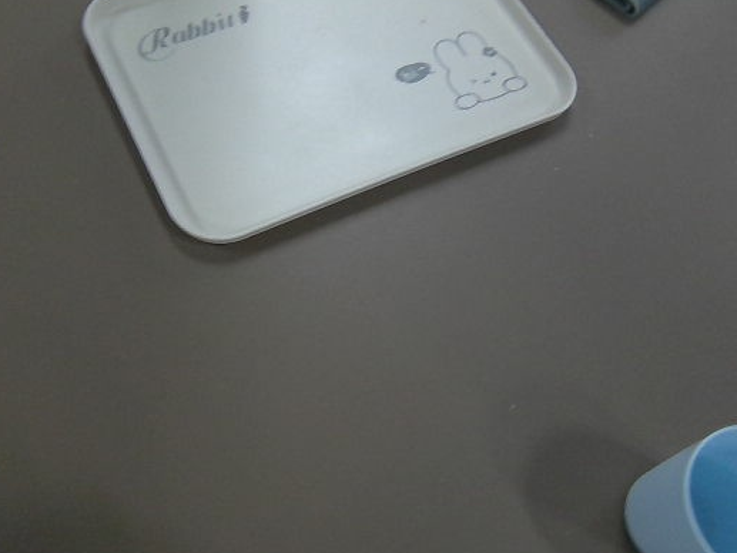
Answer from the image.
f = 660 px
1. Estimate the distance between the camera and the surface at [689, 287]. Report lengths in millimeters.
Around 445 mm
2. At what distance from the camera does the surface at [518, 24] appear (millimeters)?
Around 521 mm
3. The surface at [399, 542] is how far from the camera (millimeters)?
Around 357 mm
4. From the camera's viewpoint, is the surface at [291, 361] closer in than the surface at [625, 116]?
Yes
5. What is the distance between the camera and the surface at [538, 300] (millimeters)?
Around 428 mm
6. Please tell me the depth of the surface at [314, 79] as seen from the camera. Report lengths in millimeters.
Around 480 mm
7. What's the as-the-crow-flies distance from the surface at [314, 79] to the surface at [538, 300] (millimeters)?
Around 221 mm
